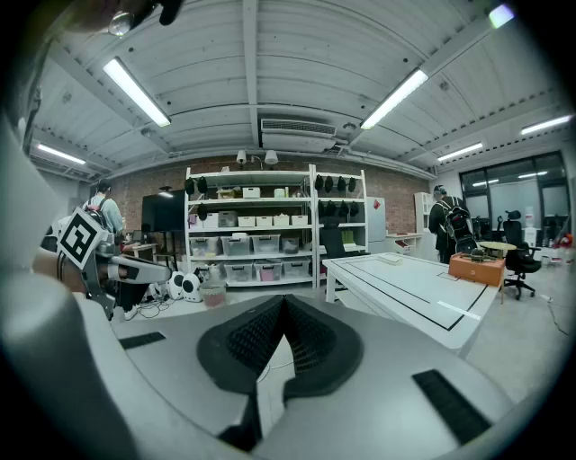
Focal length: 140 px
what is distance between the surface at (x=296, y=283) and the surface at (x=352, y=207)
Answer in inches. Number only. 64.2
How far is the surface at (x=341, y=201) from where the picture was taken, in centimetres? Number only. 218.9
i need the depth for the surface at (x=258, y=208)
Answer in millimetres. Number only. 2631
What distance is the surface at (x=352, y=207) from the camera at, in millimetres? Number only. 2128
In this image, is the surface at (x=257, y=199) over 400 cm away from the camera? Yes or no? No.
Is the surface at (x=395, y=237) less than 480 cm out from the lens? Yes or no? Yes.
